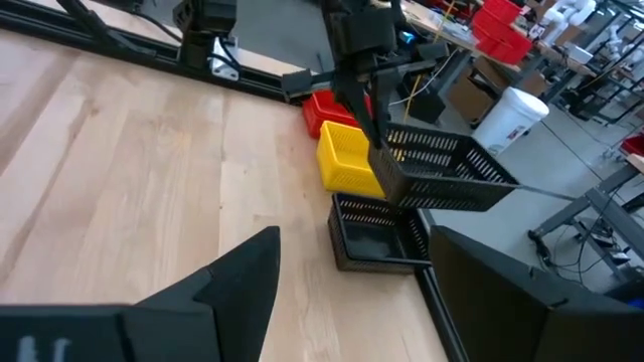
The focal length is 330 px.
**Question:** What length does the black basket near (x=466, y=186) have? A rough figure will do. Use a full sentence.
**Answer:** End to end, the black basket near (x=466, y=186) spans about 177mm.

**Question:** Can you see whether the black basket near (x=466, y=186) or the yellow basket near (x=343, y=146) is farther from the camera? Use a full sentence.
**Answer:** Ranking the black basket near (x=466, y=186) and the yellow basket near (x=343, y=146) by depth, the farther comes out as the yellow basket.

